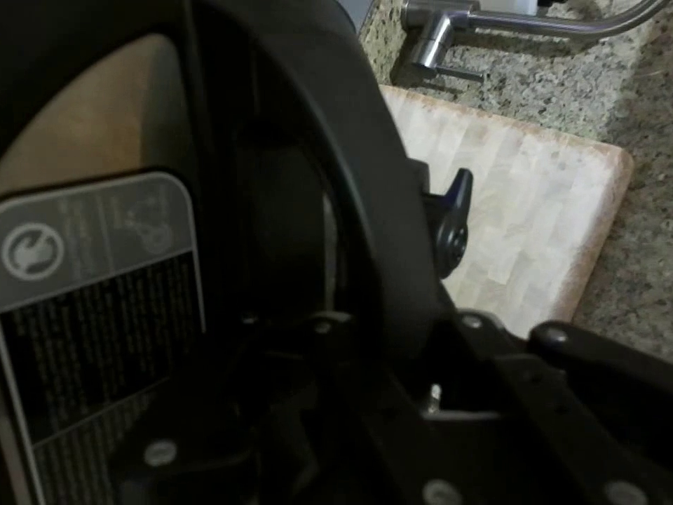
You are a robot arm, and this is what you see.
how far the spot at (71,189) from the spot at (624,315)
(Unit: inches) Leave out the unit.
27.4

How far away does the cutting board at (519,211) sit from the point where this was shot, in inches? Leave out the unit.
27.1

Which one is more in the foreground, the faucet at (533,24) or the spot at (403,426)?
spot at (403,426)

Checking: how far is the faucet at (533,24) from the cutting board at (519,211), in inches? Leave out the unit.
10.4

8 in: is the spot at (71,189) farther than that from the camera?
No.

